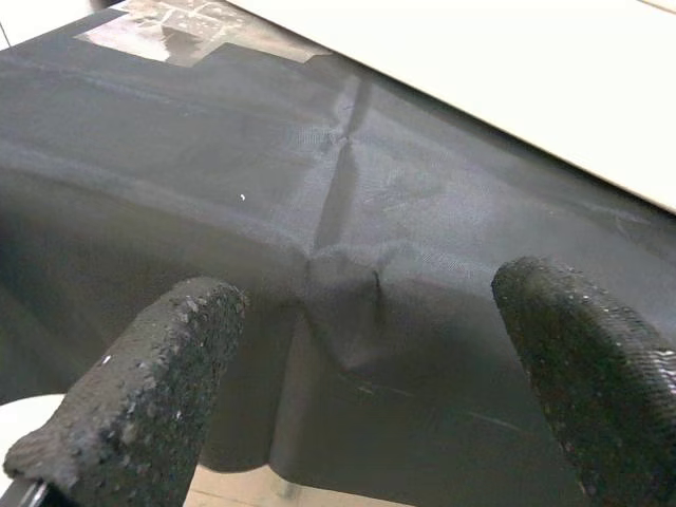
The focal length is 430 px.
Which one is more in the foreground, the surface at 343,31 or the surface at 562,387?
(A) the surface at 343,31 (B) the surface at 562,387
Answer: B
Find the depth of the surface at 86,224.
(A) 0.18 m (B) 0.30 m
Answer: A
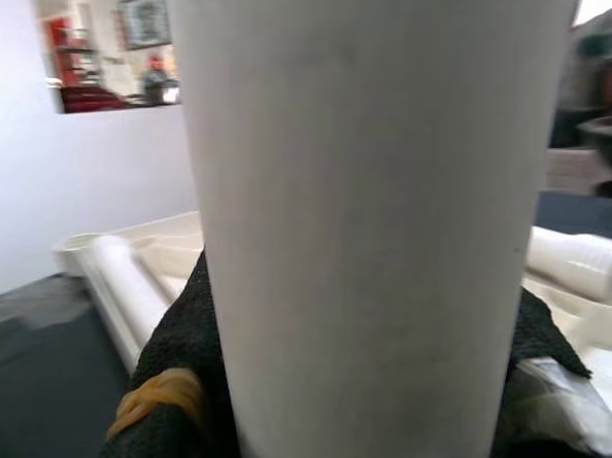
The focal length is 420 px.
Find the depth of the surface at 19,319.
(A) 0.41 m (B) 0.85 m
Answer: A
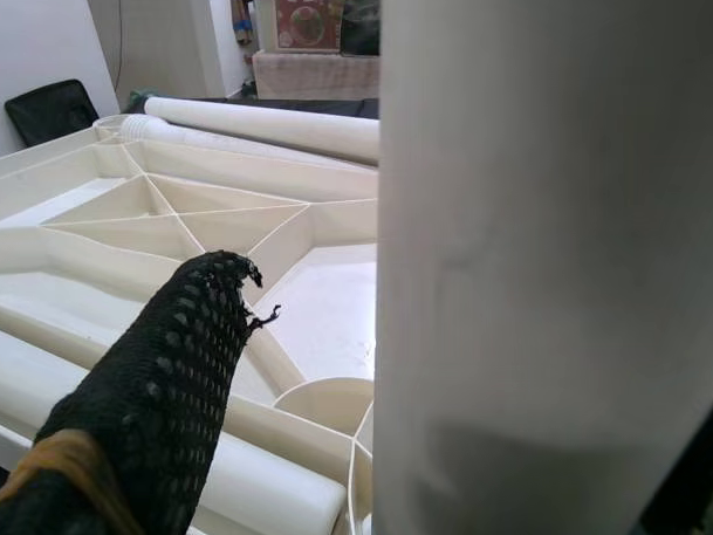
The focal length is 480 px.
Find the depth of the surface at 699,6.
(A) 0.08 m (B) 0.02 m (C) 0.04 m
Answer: C
